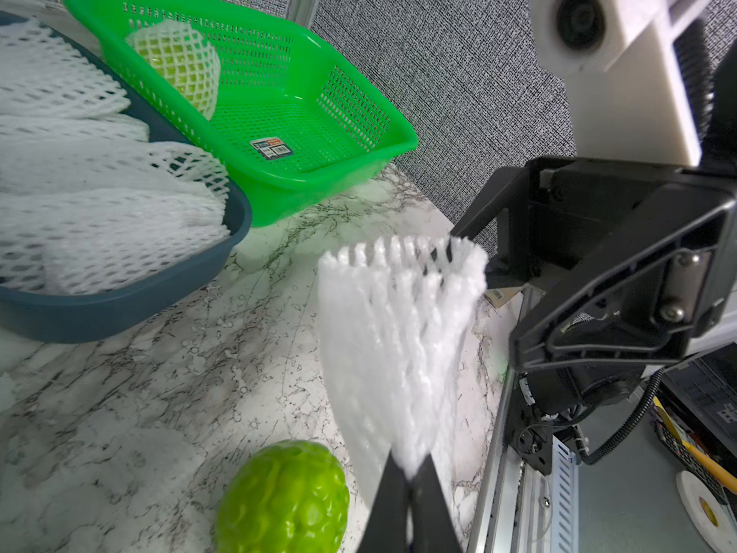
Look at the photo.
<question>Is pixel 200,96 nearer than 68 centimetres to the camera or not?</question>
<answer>Yes</answer>
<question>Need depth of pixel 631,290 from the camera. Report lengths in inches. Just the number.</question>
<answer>4.2</answer>
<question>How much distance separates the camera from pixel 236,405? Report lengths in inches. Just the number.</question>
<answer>9.5</answer>
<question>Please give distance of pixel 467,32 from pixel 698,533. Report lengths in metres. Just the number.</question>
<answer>0.893</answer>
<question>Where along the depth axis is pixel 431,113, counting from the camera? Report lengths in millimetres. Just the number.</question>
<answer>639</answer>
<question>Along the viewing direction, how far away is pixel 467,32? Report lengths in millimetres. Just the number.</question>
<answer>553</answer>
